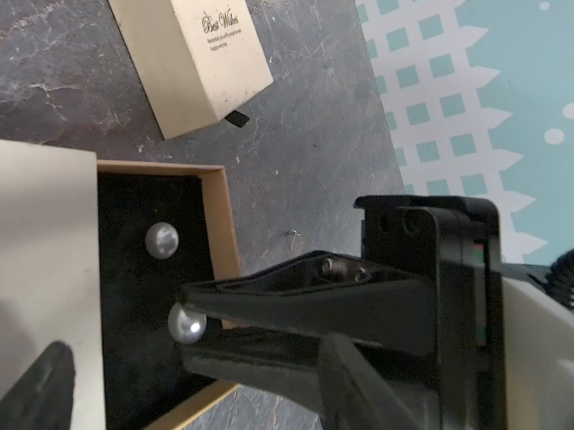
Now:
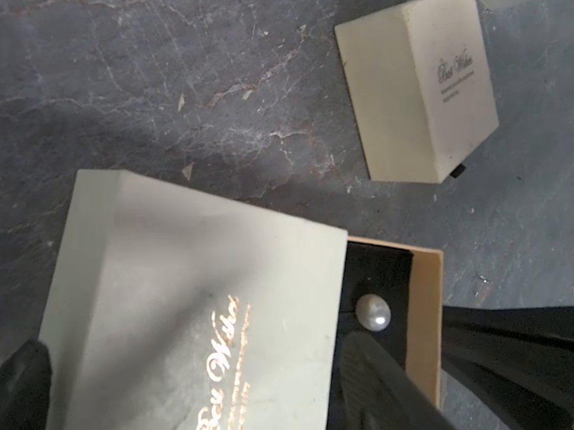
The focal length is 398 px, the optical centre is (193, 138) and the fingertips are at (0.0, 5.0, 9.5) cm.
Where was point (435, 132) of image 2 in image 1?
[204, 74]
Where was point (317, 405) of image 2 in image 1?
[86, 350]
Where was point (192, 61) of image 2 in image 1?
out of view
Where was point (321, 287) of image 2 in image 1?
[68, 219]
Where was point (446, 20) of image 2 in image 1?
out of view
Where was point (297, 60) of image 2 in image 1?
[60, 14]
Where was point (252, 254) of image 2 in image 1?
out of view
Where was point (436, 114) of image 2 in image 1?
[203, 59]
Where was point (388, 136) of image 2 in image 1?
[167, 87]
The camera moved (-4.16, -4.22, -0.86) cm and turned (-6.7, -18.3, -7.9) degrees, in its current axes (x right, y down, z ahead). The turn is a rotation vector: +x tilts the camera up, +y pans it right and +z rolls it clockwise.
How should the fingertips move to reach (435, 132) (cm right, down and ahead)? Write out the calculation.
Match in image 1: (204, 74)
Lens distortion: small
With the camera's turn undone = (204, 74) rotated by (6.7, 18.3, 7.9) degrees = (352, 30)
Shift in y = 30 - 132 = -102 px
Pixels from centre = 30 - 138 = -108 px
Depth = (focal length * move down - pixels from centre * move ahead) / shift = (398 * (-4.22) - (-108) * (-0.86)) / (-102) = (-1679.56 - 92.88) / (-102) = -1772.44 / (-102) = 17.4 cm
Right of the camera = (x - centre x) * depth / focal length = (435 - 193) * 17.4 / 398 = 10.6 cm
Down from the camera = (y - centre y) * depth / focal length = (132 - 138) * 17.4 / 398 = -0.3 cm
Offset = (right, down, depth) - fingertips = (10.6, -0.3, 17.4) - (0.0, 5.0, 9.5) = (10.6, -5.3, 7.9) cm
Between the fingers? no
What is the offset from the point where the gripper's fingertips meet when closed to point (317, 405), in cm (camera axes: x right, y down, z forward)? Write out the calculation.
Match in image 1: (86, 350)
Lens distortion: small
With the camera's turn undone = (86, 350) rotated by (6.7, 18.3, 7.9) degrees = (195, 280)
Shift in y = 280 - 405 = -125 px
Pixels from centre = 280 - 138 = 142 px
Depth = (focal length * move down - pixels from centre * move ahead) / shift = (398 * (-4.22) - 142 * (-0.86)) / (-125) = (-1679.56 - (-122.12)) / (-125) = -1557.44 / (-125) = 12.5 cm
Right of the camera: about 3.9 cm
Down from the camera: about 7.9 cm
Offset = (right, down, depth) - fingertips = (3.9, 7.9, 12.5) - (0.0, 5.0, 9.5) = (3.9, 2.9, 3.0) cm
Between the fingers? no
